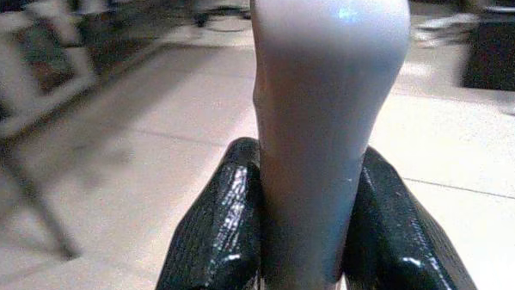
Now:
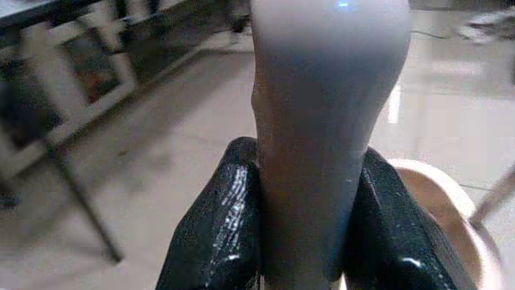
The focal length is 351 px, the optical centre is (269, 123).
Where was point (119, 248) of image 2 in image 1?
[71, 245]
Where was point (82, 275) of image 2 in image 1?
[33, 274]
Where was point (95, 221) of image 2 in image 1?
[48, 218]
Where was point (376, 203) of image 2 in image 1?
on the gripper
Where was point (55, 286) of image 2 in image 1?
[2, 286]
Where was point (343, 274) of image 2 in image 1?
on the gripper
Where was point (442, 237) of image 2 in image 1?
on the gripper
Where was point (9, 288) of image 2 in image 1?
out of view
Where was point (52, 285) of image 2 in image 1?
out of view
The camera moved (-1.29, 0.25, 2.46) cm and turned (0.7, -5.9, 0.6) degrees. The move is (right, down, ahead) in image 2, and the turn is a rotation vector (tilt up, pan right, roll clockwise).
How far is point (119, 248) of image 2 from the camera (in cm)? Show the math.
In image 1: (71, 245)
Lens distortion: small
With the camera's turn undone = (71, 245) rotated by (-0.7, 5.9, -0.6) degrees = (117, 245)
Disparity in y = 245 - 248 = -3 px, too small to triangulate
Depth ≈ 92.1 cm
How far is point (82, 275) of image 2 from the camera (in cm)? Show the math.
In image 1: (33, 274)
Lens distortion: small
With the camera's turn undone = (33, 274) rotated by (-0.7, 5.9, -0.6) degrees = (83, 272)
Disparity in y = 272 - 275 = -3 px, too small to triangulate
Depth ≈ 87.4 cm
